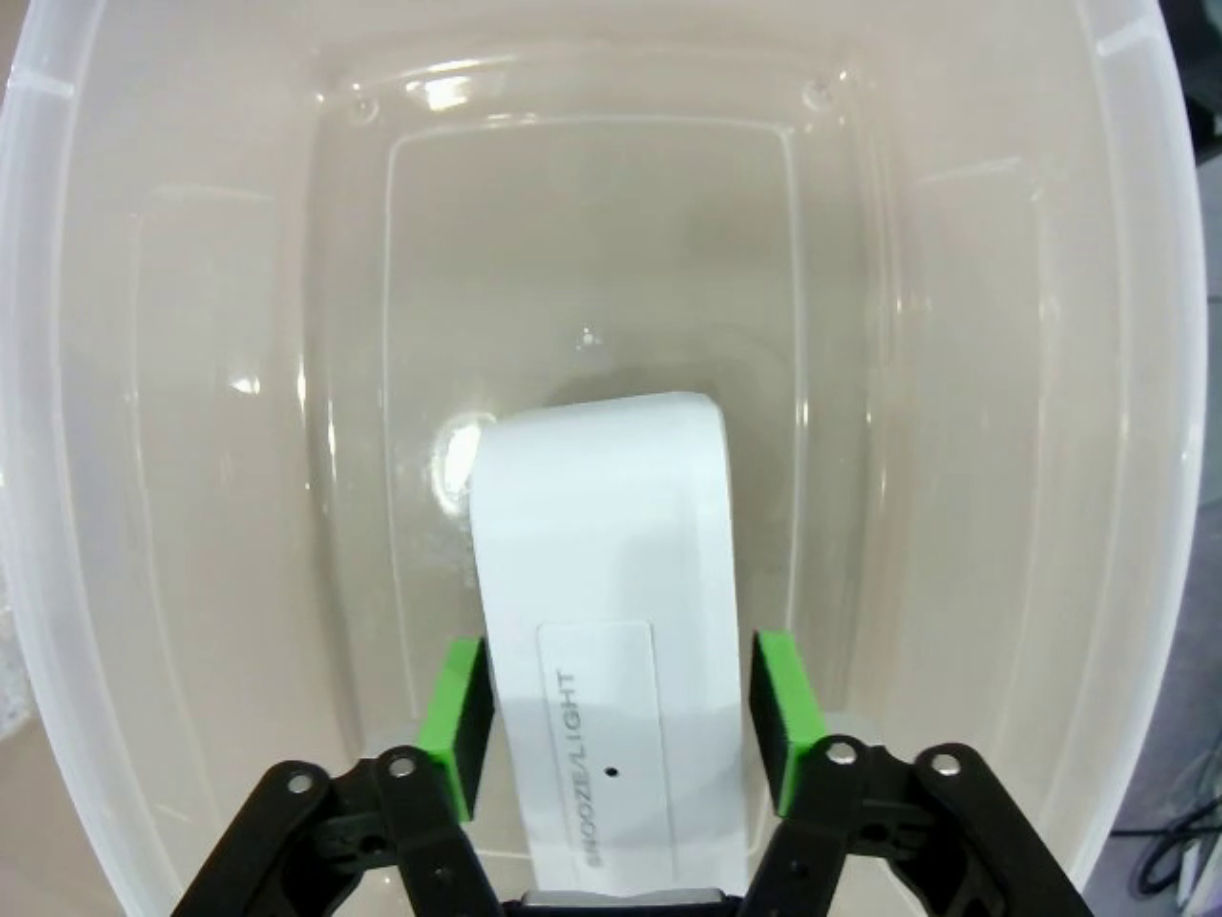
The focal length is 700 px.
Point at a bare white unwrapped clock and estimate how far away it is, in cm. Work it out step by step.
Position in the image: (602, 575)
Endpoints: (491, 653), (737, 639)
Span in the image = sqrt((737 - 491)**2 + (653 - 639)**2) = 246 px
True span ~ 4.5 cm
Depth = focal length * true span / span in the image = 700 * 4.5 / 246 = 12.8 cm
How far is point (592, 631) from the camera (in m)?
0.122
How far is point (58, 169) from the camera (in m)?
0.092
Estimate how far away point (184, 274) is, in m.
0.135
